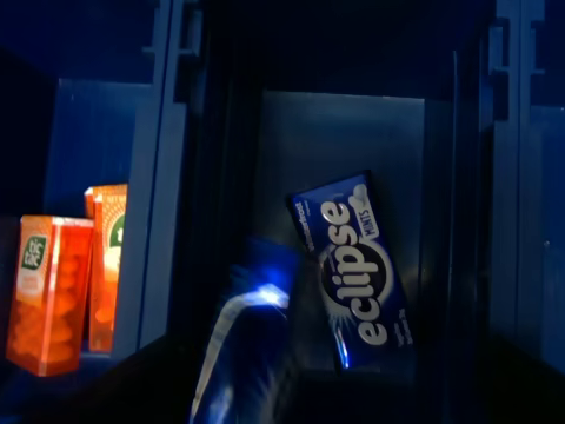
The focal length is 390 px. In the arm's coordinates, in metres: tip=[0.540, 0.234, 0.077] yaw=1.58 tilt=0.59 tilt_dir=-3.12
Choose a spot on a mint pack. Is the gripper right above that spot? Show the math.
Mint pack: at (354, 271)
Spot straight below the gripper: (342, 300)
Error right in the picture ≈ 0.005 m
Error up in the picture ≈ 0.013 m
Picture right, in the arm's axes = (cos(yaw), sin(yaw)) = (cos(1.58), sin(1.58)) = (-0.009, 1.000)
Picture up, in the arm's axes = (-sin(yaw), cos(yaw)) = (-1.000, -0.009)
Move = error right * picture right + error up * picture up = 0.005 * (-0.009, 1.000) + 0.013 * (-1.000, -0.009) = (-0.013, 0.005) m
Target = tip + move = (0.540, 0.234) + (-0.013, 0.005) = (0.527, 0.239) m
Distance to move = sqrt((-0.013)^2 + 0.005^2) = 0.014 m
Lined up (within 0.02 m)? 0.014 < 0.02, so yes
